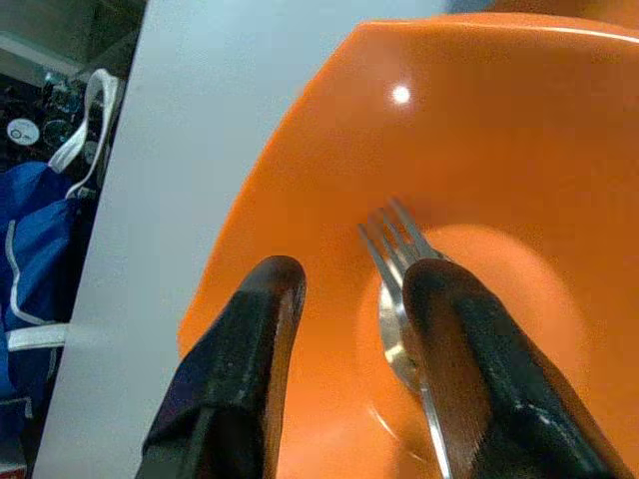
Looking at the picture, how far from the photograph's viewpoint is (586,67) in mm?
88

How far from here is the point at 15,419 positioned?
1.480 feet

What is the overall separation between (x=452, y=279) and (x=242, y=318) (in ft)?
0.146

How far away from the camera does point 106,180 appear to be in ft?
1.451

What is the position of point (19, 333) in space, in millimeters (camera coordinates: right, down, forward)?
(-319, 98, 422)

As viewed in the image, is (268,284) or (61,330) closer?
(268,284)

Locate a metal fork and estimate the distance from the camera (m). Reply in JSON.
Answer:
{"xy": [391, 240], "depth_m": 0.151}

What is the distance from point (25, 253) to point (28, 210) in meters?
0.057

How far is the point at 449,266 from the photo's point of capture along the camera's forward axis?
10.0cm

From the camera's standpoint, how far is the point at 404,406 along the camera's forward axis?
0.474 feet

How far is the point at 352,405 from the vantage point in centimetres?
15.1

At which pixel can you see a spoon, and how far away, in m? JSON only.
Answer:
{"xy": [398, 334], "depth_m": 0.147}

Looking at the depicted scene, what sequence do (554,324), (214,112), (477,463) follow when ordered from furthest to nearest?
(214,112) > (554,324) > (477,463)

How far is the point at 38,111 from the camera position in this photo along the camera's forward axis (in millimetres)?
642

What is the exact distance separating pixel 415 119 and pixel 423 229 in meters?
0.041

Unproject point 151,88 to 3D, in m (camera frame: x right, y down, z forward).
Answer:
(-0.169, -0.149, 0.396)

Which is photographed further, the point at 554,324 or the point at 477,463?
the point at 554,324

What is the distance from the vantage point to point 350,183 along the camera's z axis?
0.145m

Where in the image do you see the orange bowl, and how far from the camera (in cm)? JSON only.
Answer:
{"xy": [329, 170], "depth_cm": 14.2}

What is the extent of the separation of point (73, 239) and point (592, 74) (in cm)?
52.8
